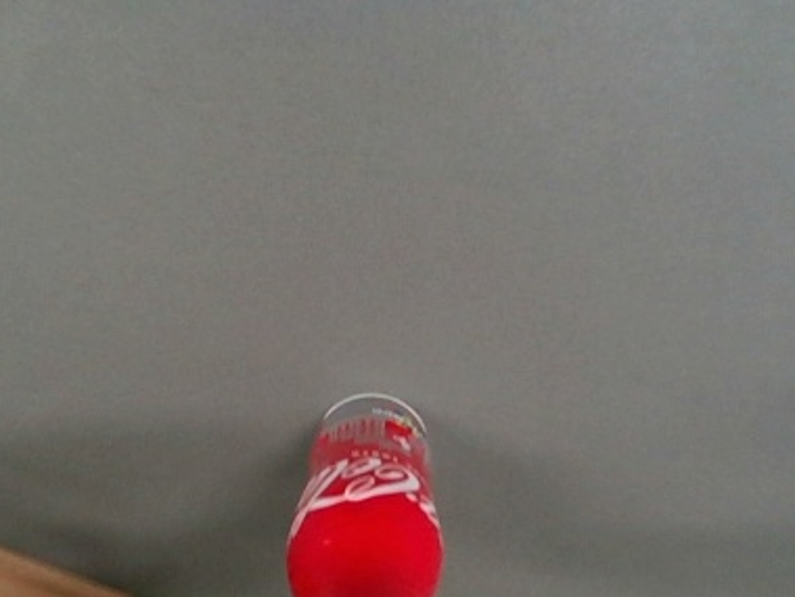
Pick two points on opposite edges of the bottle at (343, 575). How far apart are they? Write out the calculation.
Real size ≈ 4.9 cm
Endpoints: (289, 581), (441, 566)
Apparent size = √((441 − 289)² + (581 − 566)²) = 153 px
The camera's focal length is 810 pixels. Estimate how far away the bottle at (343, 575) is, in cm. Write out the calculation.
Distance from the camera = focal length × real size / apparent size = 810 × 4.9 / 153 = 25.9 cm
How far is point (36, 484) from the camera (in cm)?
37.2
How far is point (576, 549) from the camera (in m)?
0.385
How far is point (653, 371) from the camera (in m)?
0.361
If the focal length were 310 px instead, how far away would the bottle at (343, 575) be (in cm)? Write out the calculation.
Distance from the camera = focal length × real size / apparent size = 310 × 4.9 / 153 = 9.9 cm
